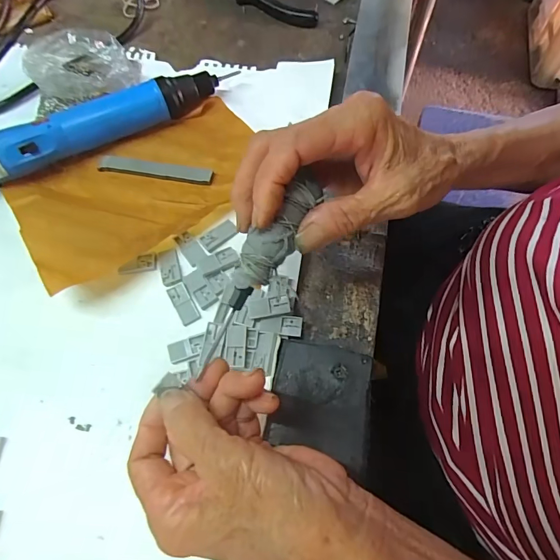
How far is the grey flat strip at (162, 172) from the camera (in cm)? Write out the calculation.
Endpoints: (98, 162), (213, 178)
Physical span ≈ 9.5 cm
Span in the image = √((213 − 98)² + (178 − 162)²) = 116 px
Focal length ≈ 400 px
Distance = focal length × physical span ÷ span in the image = 400 × 9.5 ÷ 116 = 32.8 cm
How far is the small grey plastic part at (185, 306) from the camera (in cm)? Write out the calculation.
Endpoints: (174, 285), (193, 322)
Physical span ≈ 2.9 cm
Span in the image = √((193 − 174)² + (322 − 285)²) = 42 px
Distance = focal length × physical span ÷ span in the image = 400 × 2.9 ÷ 42 = 27.6 cm
